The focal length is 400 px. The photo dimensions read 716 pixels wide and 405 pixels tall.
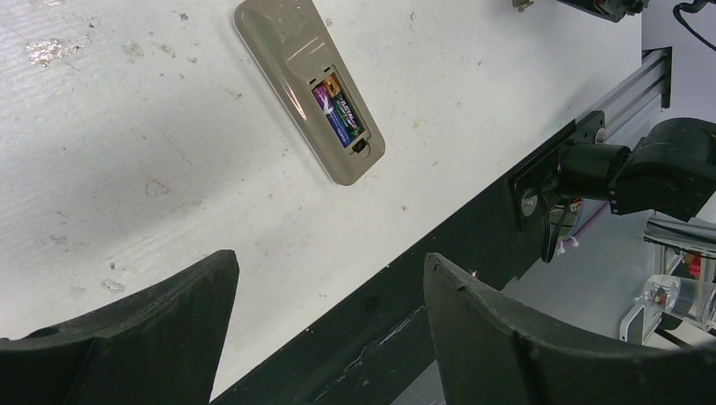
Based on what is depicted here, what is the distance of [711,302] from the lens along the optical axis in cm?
73.7

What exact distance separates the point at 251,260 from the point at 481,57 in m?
0.270

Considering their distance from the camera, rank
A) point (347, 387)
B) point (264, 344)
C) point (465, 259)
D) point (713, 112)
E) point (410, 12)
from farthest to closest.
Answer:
point (713, 112) > point (465, 259) > point (347, 387) > point (410, 12) > point (264, 344)

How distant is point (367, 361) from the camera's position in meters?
0.344

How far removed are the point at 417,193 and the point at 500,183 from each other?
0.396ft

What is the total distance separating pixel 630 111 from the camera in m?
0.576

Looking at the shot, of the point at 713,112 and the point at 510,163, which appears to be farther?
the point at 713,112

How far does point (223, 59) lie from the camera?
232 millimetres

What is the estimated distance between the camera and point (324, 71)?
250 mm

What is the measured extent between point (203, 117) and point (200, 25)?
1.98 inches

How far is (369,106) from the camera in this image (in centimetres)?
30.1

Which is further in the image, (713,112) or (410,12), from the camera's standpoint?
(713,112)

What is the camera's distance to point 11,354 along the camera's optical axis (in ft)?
0.155

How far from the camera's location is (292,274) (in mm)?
286

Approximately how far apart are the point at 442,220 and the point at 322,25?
0.673 feet

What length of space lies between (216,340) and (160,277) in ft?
0.427

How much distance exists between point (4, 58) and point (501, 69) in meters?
0.371

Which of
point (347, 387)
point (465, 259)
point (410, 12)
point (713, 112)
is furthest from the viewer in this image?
point (713, 112)

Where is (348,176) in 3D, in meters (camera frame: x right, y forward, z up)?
(-0.007, 0.277, 0.018)

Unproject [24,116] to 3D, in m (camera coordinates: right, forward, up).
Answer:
(-0.157, 0.181, 0.041)

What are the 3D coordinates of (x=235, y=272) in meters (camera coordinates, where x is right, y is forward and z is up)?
(-0.045, 0.145, -0.026)

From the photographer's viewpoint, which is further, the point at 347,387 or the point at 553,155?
the point at 553,155

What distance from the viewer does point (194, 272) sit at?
0.114 metres
